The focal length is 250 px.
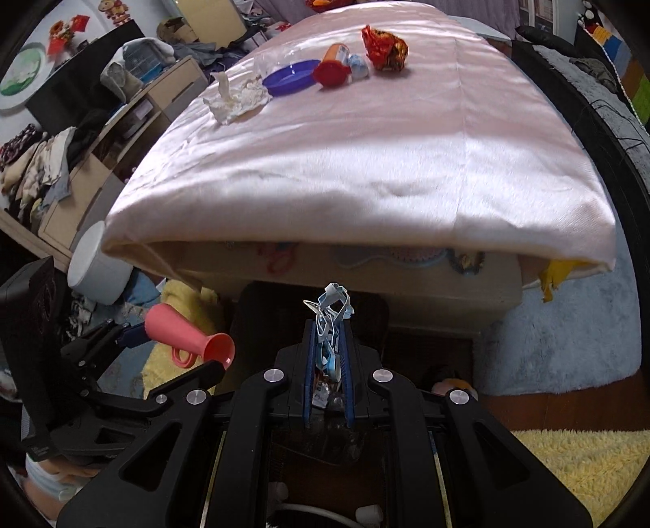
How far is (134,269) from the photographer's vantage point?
82.3 cm

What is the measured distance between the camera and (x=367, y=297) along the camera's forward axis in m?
0.274

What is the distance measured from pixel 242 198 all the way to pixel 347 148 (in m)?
0.077

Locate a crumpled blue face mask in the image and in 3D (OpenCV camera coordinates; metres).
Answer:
(331, 303), at (0.004, 0.019, 0.135)

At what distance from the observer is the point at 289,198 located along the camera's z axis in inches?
5.74

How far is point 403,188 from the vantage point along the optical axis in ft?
0.401

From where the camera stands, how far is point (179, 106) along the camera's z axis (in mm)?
1177

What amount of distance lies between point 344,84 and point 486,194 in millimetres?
180

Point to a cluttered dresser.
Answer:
(122, 134)

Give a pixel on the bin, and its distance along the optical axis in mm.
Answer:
[260, 309], 309 mm

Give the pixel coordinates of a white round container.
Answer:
(98, 268)

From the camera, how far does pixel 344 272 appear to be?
28.7 cm

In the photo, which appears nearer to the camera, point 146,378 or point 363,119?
point 363,119

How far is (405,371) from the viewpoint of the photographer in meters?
0.416

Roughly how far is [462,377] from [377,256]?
12.22 inches

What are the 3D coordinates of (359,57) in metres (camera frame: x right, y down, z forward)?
(0.038, -0.221, 0.192)

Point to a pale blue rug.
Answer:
(569, 325)

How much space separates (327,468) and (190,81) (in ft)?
6.787

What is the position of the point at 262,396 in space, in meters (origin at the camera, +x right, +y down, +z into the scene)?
(-0.019, 0.039, 0.068)

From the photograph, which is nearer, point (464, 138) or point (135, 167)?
point (464, 138)

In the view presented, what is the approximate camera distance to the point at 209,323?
467 mm

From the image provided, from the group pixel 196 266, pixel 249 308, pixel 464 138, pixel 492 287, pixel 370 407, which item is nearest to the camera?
pixel 370 407

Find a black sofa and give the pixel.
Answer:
(609, 122)
